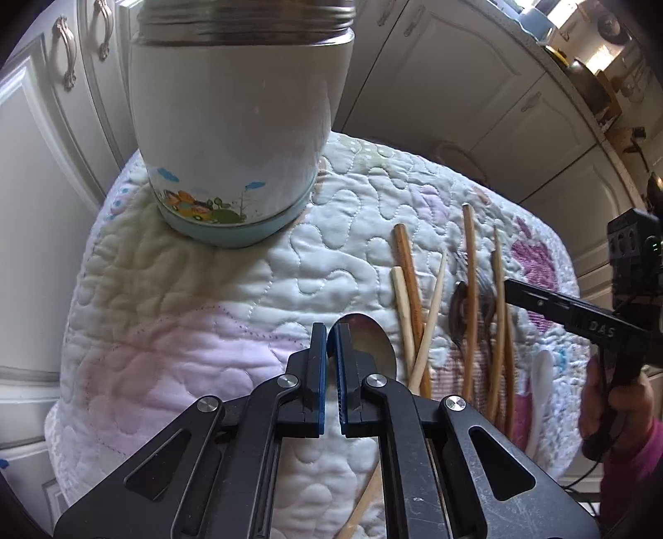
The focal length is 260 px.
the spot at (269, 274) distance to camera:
14.0 cm
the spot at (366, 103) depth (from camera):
65.1 cm
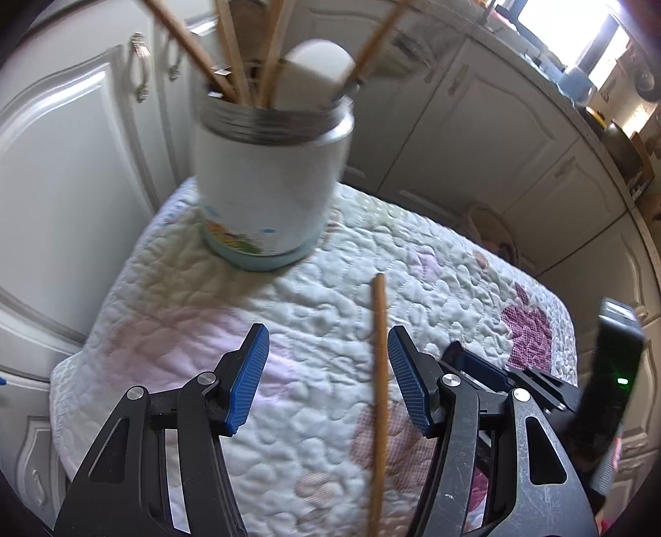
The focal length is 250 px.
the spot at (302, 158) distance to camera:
11.2 cm
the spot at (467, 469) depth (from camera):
4.0 cm
